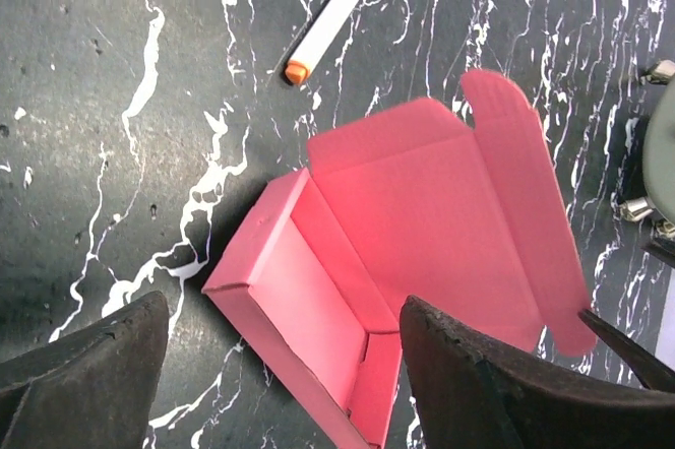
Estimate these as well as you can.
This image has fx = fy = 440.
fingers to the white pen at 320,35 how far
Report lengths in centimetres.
15.1cm
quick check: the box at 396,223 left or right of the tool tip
right
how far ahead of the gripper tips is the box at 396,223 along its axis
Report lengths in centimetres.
6.3cm
